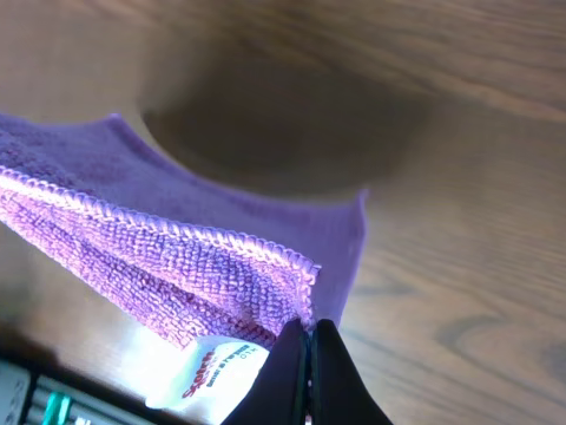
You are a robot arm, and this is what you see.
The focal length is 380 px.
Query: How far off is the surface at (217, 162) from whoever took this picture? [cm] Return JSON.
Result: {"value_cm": 39.4}
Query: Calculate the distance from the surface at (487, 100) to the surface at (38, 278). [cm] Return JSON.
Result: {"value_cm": 50.2}
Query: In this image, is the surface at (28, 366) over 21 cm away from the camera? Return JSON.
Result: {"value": true}
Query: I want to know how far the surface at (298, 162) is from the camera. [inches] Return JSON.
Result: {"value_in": 14.8}
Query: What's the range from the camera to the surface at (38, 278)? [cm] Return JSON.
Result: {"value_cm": 44.0}
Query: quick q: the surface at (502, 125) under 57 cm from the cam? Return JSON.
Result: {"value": true}
